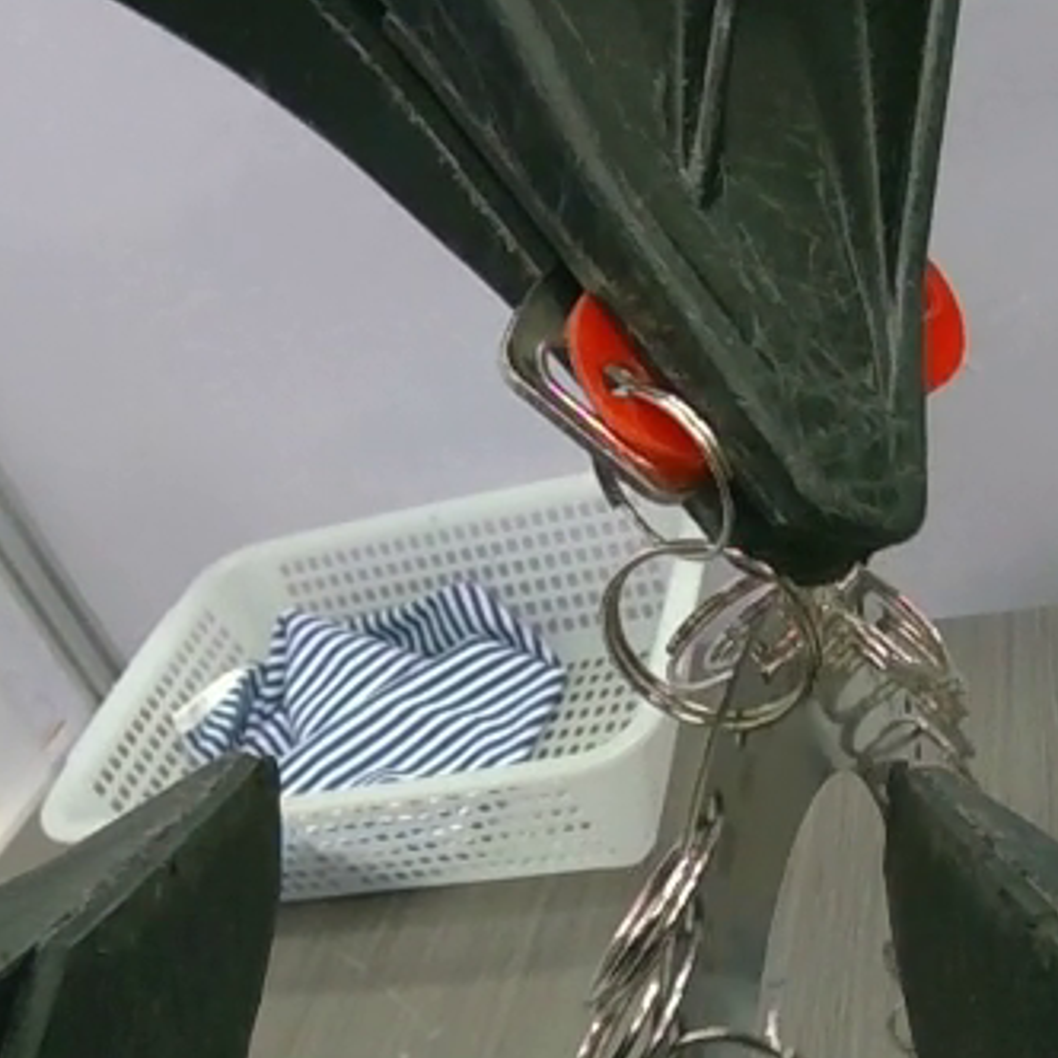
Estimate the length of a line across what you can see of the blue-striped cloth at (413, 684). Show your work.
True span ≈ 21.5 cm
Opposite edges: (201, 719), (556, 662)
Span in the image = √((556 − 201)² + (719 − 662)²) = 360 px
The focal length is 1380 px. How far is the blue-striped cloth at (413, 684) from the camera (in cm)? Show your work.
Distance = focal length × true span ÷ span in the image = 1380 × 21.5 ÷ 360 = 82.4 cm
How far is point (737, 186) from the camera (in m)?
0.126
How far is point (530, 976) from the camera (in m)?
0.659
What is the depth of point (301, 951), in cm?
72.5
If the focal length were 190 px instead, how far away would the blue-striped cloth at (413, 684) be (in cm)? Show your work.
Distance = focal length × true span ÷ span in the image = 190 × 21.5 ÷ 360 = 11.3 cm
